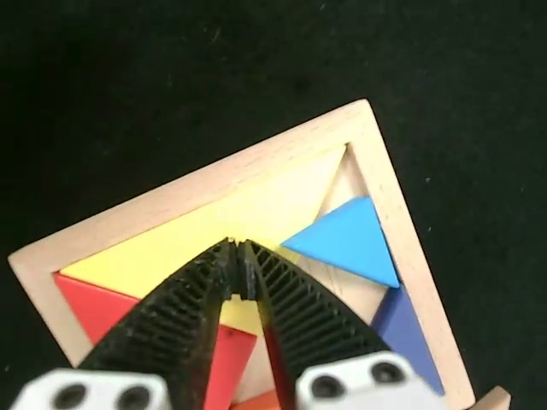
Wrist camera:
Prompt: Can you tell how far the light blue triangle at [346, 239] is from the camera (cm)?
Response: Around 12.7 centimetres.

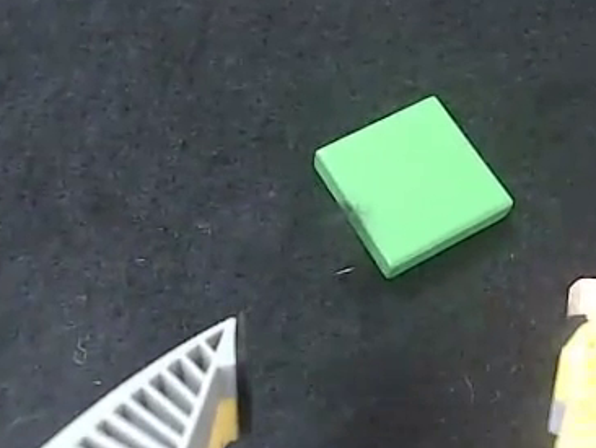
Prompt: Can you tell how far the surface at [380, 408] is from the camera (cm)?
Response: Around 16.3 centimetres.

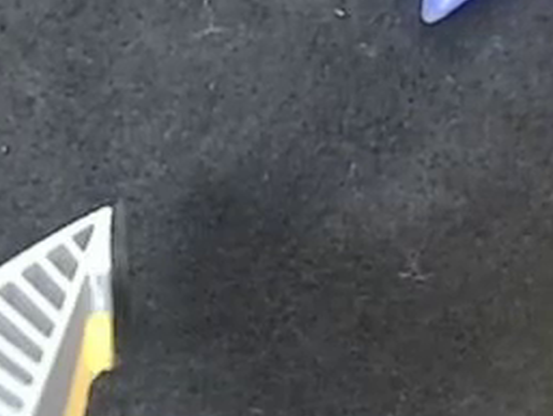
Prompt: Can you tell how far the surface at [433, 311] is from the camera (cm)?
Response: Around 14.5 centimetres.

